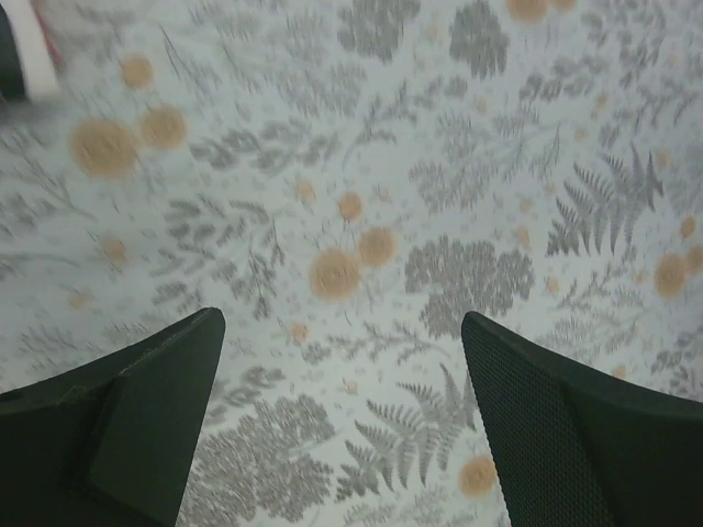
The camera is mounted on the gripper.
Input: Point (535,75) or point (74,294), farther from camera?
Output: point (535,75)
Input: Tell me the distance between point (490,345) and point (51,71). (Unit: centimetres) Number only.
Output: 26.8
Input: Work out how far point (387,445) is from the camera's viewpoint. (Unit: centimetres) Number only.
Output: 36.6
Input: Please report the distance between the lens and point (218,346). (Unit: centimetres) Number only.
Output: 15.0
